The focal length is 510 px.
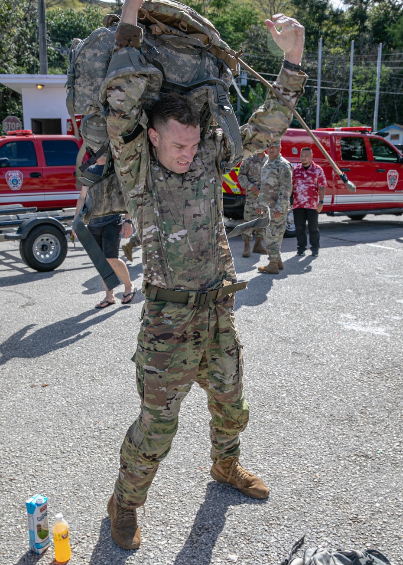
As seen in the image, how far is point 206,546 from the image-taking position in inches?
98.9

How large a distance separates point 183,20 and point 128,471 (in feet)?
6.72

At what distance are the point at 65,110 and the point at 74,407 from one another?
17.2 m

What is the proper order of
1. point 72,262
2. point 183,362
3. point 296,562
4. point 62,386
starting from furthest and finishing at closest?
point 72,262, point 62,386, point 183,362, point 296,562

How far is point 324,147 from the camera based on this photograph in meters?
11.3

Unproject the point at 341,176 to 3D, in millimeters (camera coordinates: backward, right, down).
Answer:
(-2753, 750, -566)

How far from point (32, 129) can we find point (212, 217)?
19.1 meters

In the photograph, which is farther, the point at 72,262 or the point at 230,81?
the point at 72,262

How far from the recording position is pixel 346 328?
18.4ft

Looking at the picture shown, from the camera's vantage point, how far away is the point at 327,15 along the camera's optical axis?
165 ft

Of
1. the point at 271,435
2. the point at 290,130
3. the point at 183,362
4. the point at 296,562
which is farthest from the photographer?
the point at 290,130

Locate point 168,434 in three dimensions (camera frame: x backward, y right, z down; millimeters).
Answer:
(-2414, -155, 710)

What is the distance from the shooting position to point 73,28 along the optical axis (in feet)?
178

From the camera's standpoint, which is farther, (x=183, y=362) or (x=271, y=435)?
(x=271, y=435)

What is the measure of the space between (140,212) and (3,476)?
1.86 meters

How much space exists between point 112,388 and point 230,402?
1878 mm

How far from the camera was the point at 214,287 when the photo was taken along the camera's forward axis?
8.08ft

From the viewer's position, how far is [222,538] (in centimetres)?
256

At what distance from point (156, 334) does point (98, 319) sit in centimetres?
375

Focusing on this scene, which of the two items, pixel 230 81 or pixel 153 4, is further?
pixel 230 81

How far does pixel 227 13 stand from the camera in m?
52.3

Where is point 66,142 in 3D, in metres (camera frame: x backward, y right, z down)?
(-11.54, -3.03, -3.16)

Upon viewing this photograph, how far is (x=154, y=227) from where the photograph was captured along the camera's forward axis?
2.34 metres
